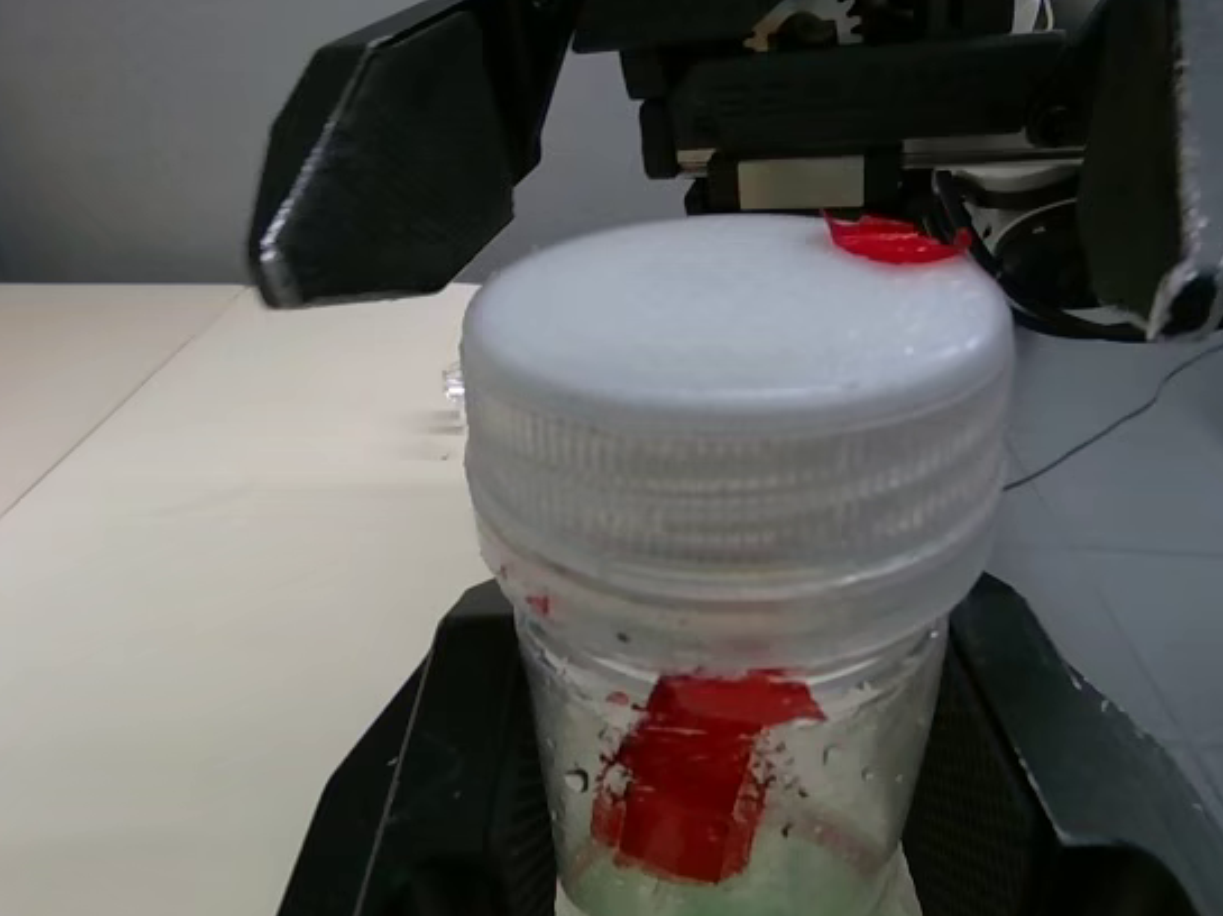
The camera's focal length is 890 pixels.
Question: Tell me the distance from the viewpoint to the white cap at (667, 452). Reply in plain English.
Answer: It's 2.0 inches away.

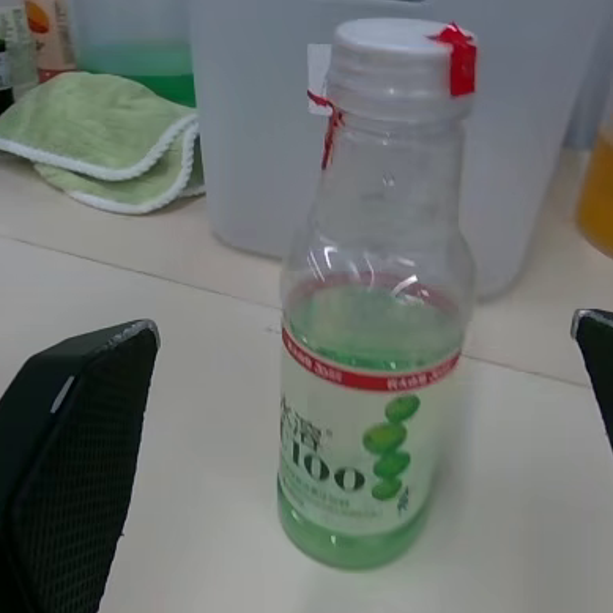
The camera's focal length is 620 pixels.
Question: Tell me the distance from the viewpoint to the white cap at (390, 71). Reply in plain English.
Answer: It's 6.0 inches away.

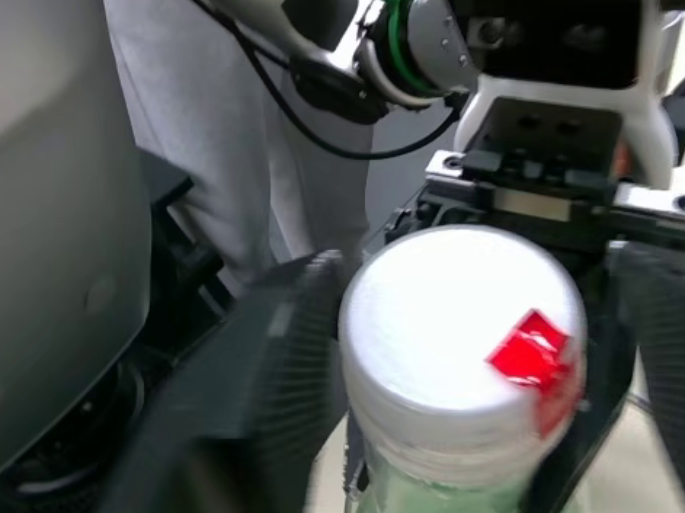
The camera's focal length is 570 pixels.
Question: Tell me the distance from the viewpoint to the white cap at (431, 308). Reply in plain English.
Answer: It's 3.4 inches away.

